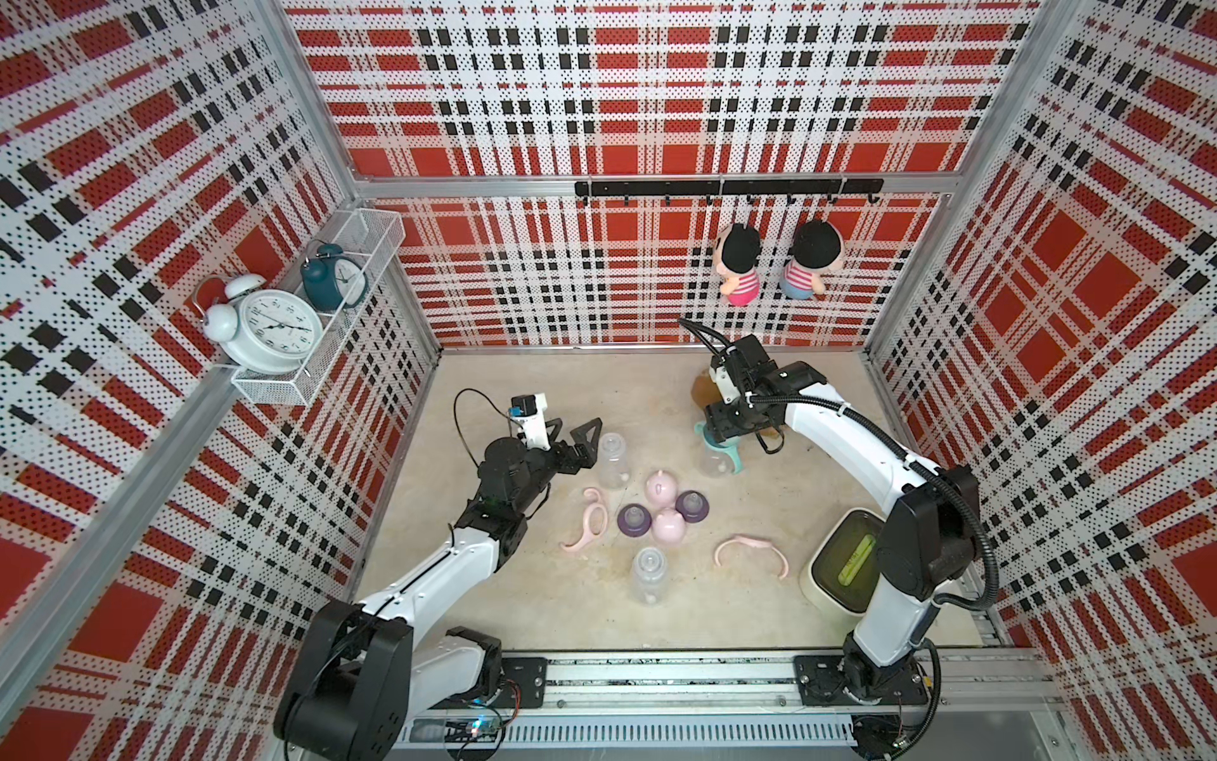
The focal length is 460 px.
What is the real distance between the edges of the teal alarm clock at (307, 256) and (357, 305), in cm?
9.5
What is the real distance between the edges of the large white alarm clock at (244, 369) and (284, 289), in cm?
12.2
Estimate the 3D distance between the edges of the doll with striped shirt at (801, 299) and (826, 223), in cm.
16.1
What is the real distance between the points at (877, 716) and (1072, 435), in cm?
53.2
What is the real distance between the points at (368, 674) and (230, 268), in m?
0.594
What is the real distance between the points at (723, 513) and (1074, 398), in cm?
59.7
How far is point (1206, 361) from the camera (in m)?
0.546
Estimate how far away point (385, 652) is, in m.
0.411
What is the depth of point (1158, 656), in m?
0.600
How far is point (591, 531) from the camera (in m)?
0.884
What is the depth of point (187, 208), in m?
0.597
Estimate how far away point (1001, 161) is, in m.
0.849
